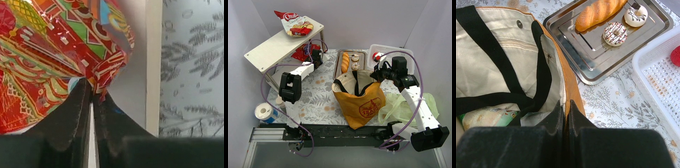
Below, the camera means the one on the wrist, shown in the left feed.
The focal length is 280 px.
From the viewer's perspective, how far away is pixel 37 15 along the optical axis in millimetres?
116

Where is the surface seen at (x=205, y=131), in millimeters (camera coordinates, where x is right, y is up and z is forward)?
(70, -35, 219)

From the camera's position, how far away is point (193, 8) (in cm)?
18.4

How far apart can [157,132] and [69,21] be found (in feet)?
0.306

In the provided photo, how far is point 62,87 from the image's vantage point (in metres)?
0.143

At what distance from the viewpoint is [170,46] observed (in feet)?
0.678

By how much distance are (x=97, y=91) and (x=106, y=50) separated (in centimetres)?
1.8

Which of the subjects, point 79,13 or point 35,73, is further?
point 35,73

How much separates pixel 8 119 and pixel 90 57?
8.0 centimetres

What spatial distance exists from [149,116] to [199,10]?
78mm

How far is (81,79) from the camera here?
0.133 metres

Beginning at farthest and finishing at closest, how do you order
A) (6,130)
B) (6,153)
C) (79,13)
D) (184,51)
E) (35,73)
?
1. (184,51)
2. (6,130)
3. (35,73)
4. (79,13)
5. (6,153)

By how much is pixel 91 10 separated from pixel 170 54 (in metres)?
0.107

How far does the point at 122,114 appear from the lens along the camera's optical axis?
0.097 meters

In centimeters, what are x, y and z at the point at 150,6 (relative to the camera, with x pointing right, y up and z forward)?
(1.9, 3.8, 13.3)

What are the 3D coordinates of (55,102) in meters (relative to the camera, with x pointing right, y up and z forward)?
(-0.031, -0.010, 0.150)

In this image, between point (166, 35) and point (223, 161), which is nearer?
point (223, 161)

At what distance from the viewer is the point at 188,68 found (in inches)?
8.09

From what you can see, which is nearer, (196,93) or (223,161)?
(223,161)

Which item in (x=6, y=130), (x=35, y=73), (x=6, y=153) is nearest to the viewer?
(x=6, y=153)

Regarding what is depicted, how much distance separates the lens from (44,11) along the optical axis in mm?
115

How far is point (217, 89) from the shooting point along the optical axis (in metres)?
0.198
